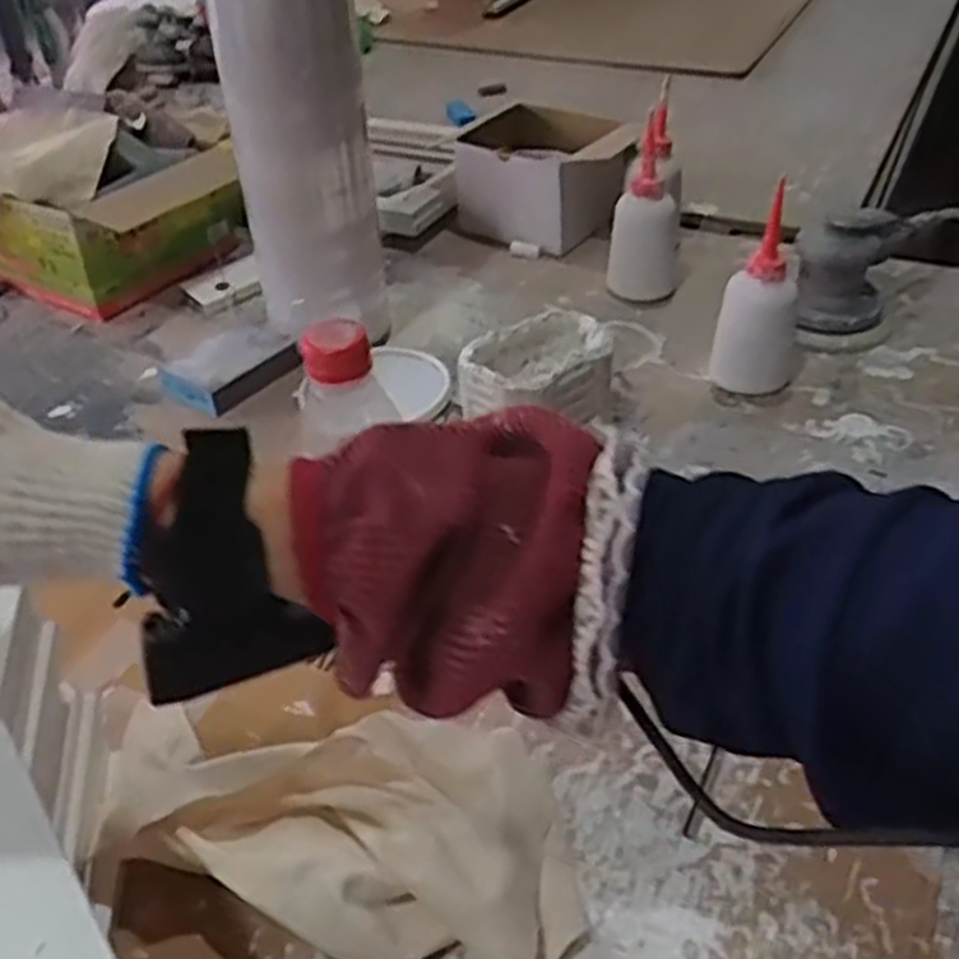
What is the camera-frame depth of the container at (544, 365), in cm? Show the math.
Edge pixels: (457, 365), (612, 365)
True span across the view ≈ 11.8 cm
Span in pixels = 612 − 457 = 155 px
Focal length ≈ 980 px
Depth = focal length × true span / span in pixels = 980 × 11.8 / 155 = 74.6 cm
